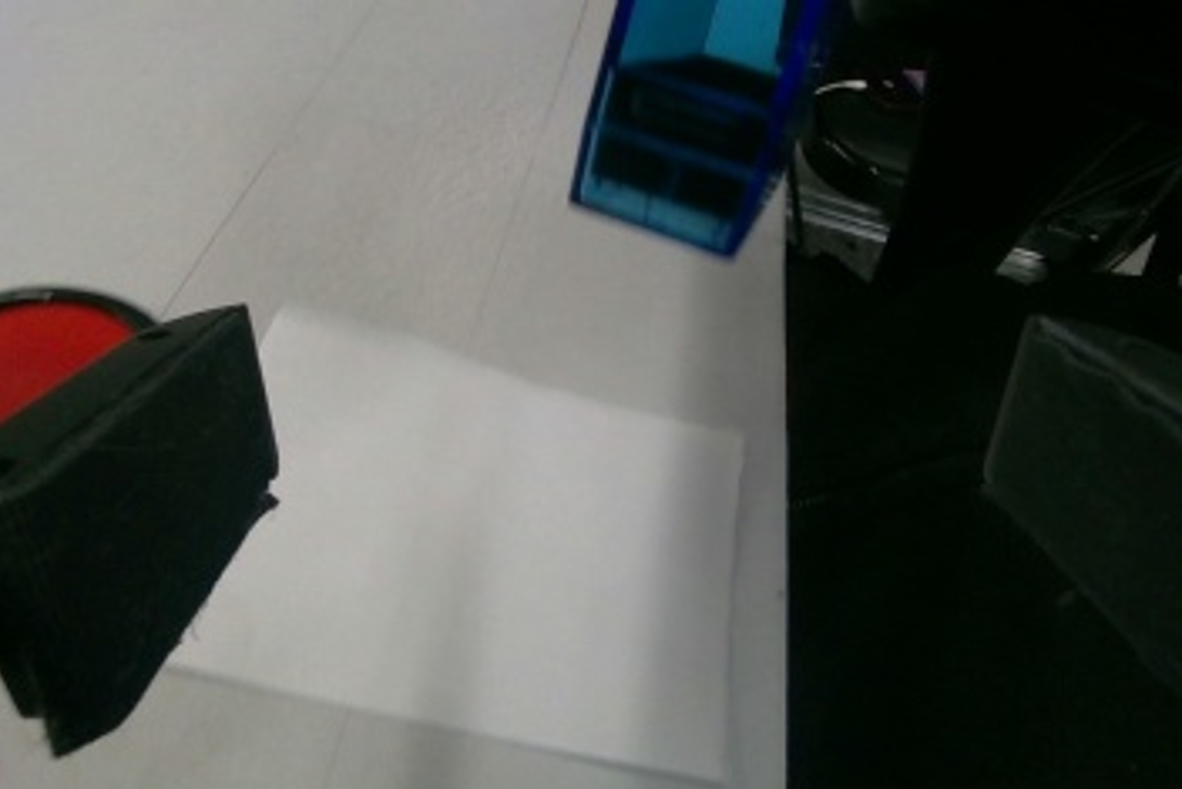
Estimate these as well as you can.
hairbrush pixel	no hairbrush in this image
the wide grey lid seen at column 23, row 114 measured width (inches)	not visible
